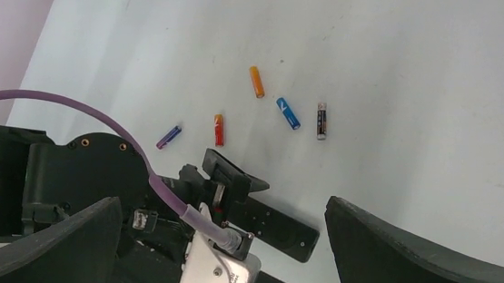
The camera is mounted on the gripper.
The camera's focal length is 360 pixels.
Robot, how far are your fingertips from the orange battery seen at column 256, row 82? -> 12.5 inches.
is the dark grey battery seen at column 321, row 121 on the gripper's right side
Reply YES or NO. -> YES.
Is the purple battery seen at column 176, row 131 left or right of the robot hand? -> Left.
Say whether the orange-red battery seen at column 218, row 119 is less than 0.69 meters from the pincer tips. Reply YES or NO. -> YES.
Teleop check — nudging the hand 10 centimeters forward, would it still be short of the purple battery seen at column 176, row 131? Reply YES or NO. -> YES.
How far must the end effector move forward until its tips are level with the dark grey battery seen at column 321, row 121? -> 7.8 inches.
